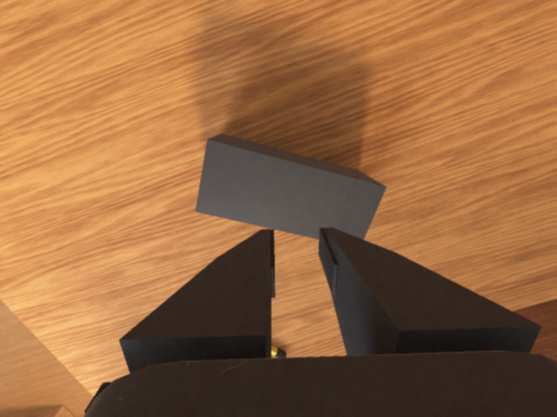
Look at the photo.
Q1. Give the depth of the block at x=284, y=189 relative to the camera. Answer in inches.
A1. 6.6 inches

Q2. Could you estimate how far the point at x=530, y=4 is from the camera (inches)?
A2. 7.1 inches

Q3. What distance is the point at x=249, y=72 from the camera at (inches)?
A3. 7.4 inches

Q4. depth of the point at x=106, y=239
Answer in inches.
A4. 9.2 inches

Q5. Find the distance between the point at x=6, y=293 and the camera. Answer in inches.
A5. 9.8 inches

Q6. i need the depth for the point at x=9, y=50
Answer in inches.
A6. 7.0 inches

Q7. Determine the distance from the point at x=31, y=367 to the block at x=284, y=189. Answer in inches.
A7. 89.6 inches

